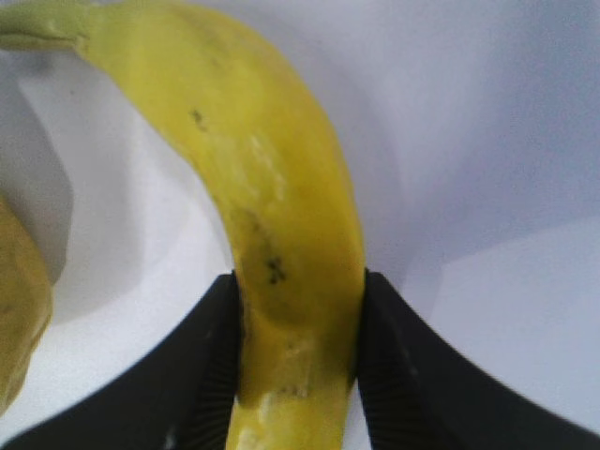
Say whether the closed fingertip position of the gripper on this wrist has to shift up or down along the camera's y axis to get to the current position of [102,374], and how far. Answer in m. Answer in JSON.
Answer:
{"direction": "down", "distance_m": 0.029}

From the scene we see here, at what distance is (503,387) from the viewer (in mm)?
71

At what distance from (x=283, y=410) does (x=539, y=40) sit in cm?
11.2

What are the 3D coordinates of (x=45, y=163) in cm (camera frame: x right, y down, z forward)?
(-7.1, -1.2, 12.9)

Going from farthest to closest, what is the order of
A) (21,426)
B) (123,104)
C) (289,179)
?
(21,426) > (123,104) > (289,179)

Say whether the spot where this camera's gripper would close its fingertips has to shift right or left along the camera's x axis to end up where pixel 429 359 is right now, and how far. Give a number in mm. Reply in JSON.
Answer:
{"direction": "right", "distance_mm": 23}

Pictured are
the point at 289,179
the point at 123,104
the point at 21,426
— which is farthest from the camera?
the point at 21,426

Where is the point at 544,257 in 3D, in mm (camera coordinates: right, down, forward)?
(73, 15, 141)

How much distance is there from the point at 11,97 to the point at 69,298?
60 millimetres

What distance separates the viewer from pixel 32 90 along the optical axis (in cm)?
12.4

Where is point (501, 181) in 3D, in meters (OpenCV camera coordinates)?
(0.058, -0.008, 0.134)

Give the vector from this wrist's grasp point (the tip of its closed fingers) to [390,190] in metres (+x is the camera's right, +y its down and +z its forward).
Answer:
(0.027, -0.030, 0.013)

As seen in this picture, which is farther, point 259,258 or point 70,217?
point 70,217

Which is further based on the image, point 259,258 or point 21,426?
point 21,426

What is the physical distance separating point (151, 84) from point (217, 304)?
4.7 cm

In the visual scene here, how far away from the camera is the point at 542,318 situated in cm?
14.6

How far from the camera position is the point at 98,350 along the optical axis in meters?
0.148

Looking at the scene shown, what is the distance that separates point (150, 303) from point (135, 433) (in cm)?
8.8

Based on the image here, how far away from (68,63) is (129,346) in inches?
3.40

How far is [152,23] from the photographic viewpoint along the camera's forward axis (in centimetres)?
9.1

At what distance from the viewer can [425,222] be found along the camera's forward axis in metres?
0.138

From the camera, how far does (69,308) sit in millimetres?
143

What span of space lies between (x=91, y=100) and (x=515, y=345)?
147 millimetres

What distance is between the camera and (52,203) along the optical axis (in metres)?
0.133

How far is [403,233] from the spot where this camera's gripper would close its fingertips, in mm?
40

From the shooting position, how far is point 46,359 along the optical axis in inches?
5.86

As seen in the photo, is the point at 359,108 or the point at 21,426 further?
the point at 21,426
